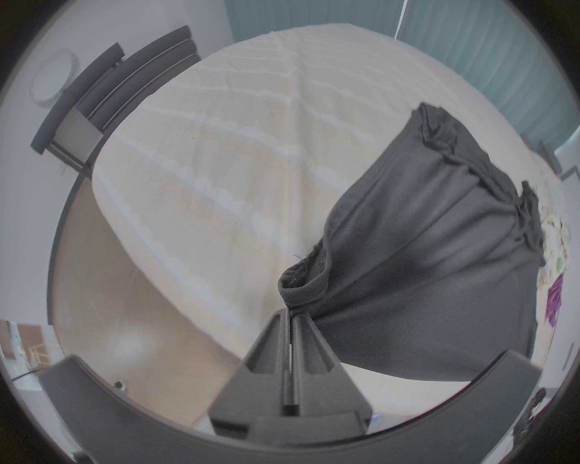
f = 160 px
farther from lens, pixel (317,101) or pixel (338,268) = pixel (317,101)
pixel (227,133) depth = 15.3 cm
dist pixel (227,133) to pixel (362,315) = 22.0 cm
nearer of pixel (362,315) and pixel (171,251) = pixel (362,315)
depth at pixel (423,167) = 12.2 cm
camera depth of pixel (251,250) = 12.1 cm
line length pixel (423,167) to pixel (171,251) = 25.9 cm
